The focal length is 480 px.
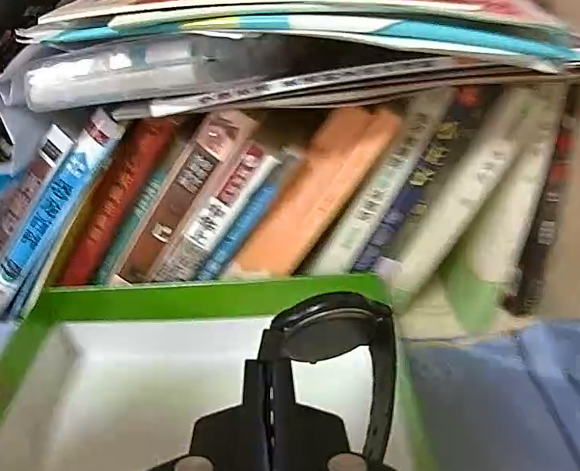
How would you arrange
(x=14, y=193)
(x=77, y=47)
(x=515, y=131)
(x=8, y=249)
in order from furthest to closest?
1. (x=8, y=249)
2. (x=14, y=193)
3. (x=515, y=131)
4. (x=77, y=47)

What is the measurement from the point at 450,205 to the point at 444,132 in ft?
0.167

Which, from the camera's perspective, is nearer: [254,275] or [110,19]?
[110,19]

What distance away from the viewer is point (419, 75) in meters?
0.254

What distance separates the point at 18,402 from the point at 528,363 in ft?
1.301

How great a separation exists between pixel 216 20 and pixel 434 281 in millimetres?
339

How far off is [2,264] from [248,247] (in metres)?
0.229

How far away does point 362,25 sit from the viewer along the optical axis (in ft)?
0.708

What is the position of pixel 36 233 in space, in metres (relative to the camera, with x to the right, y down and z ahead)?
(-0.211, -0.003, 0.362)

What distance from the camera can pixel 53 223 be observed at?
0.355 metres

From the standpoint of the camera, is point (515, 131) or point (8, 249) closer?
point (515, 131)

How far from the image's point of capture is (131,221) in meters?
0.349

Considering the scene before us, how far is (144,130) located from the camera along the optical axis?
311 mm

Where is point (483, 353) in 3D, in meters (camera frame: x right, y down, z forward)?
(0.160, 0.095, 0.364)

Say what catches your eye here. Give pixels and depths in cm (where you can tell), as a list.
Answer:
- black watch (340, 345)
- book (195, 183): 33.0 cm

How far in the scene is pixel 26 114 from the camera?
11.71 inches

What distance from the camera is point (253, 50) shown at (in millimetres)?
241

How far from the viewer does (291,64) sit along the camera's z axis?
0.856 feet
